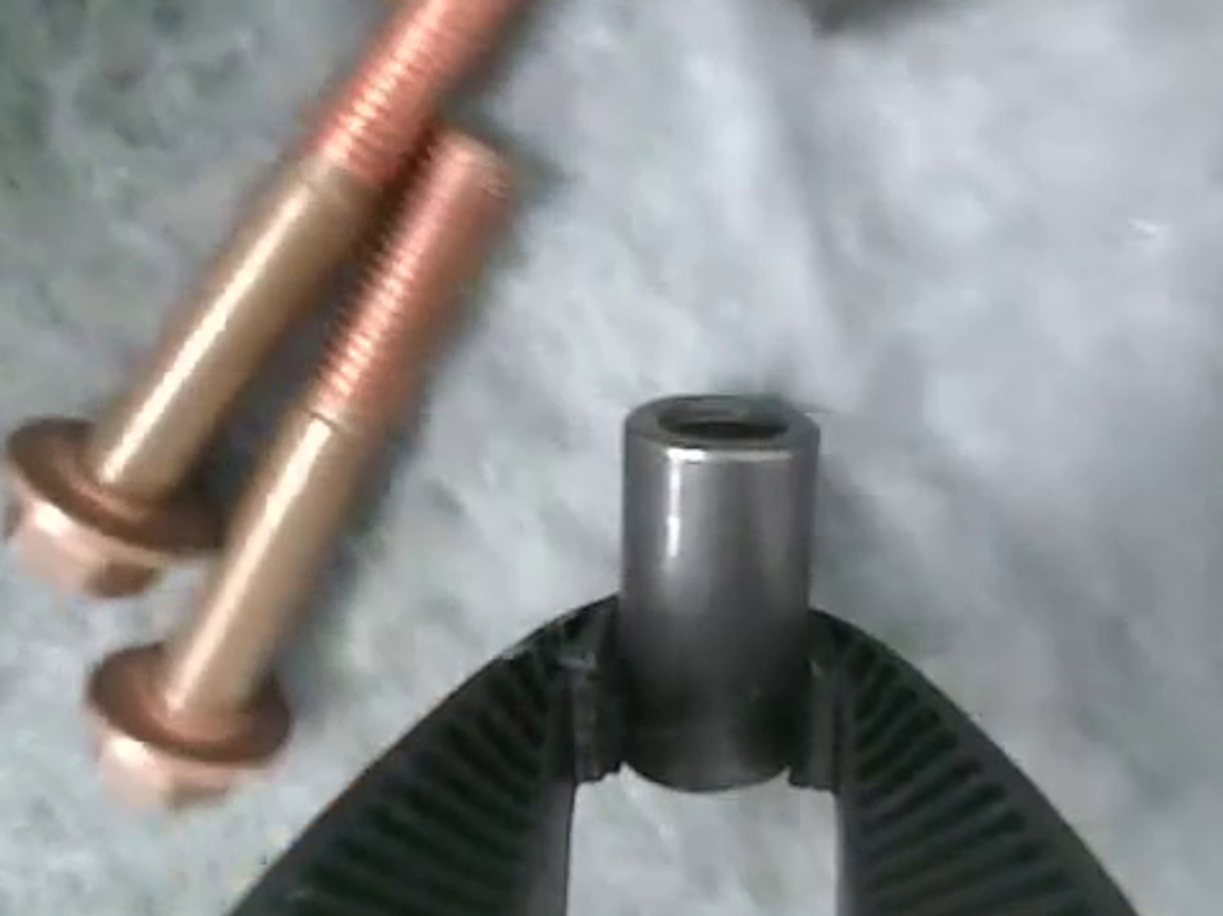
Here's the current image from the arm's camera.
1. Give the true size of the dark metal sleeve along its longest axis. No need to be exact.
4 centimetres
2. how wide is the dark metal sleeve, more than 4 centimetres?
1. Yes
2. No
2
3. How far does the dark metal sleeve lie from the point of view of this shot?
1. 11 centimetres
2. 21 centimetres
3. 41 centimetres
1
